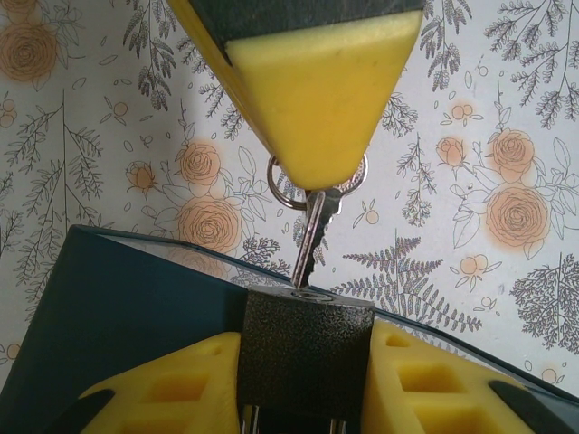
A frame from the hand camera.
Q1. Depth estimate for point column 566, row 109, please.
A1. 223 mm

Q2. How much distance lies between point column 566, row 109 and point column 383, row 129, point to point?
A2. 118 mm

Q3. Say the depth of point column 422, row 265.
A3. 219 mm

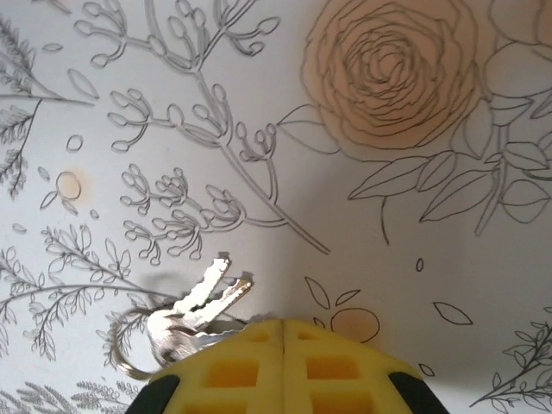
Q4. Depth estimate for point column 494, row 291, please.
A4. 79 mm

Q5. How much distance lies between point column 494, row 291 and point column 110, row 222, point to point?
A5. 106 mm

Q6. Say the depth of point column 466, row 375.
A6. 85 mm

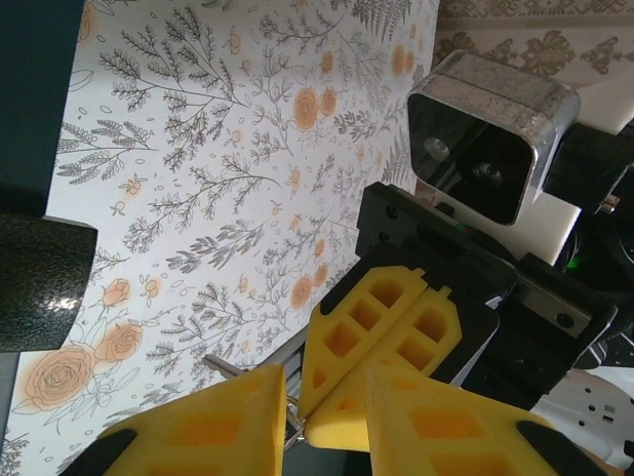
Q7. Depth estimate for point column 497, row 119, please.
A7. 102 mm

Q8. How much distance lies between point column 555, row 406 and point column 457, row 330, point to point?
A8. 365 mm

Q9. Say the depth of point column 457, row 330.
A9. 129 mm

